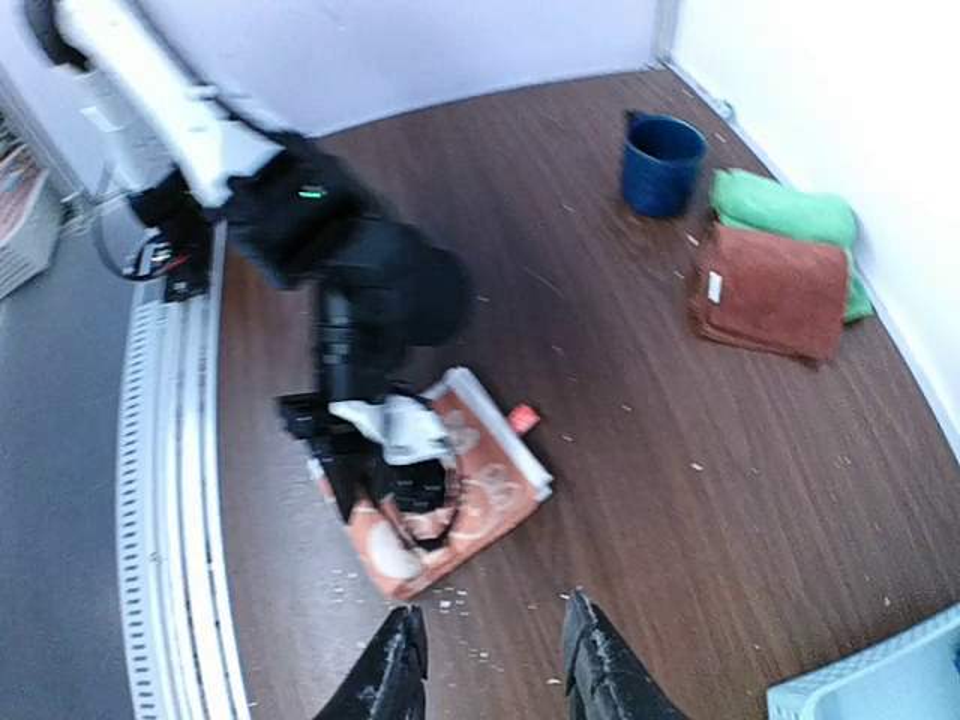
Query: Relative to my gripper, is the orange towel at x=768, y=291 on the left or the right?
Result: right
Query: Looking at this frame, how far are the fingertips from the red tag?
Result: about 12.7in
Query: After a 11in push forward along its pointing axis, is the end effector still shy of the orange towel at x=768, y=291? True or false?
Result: true
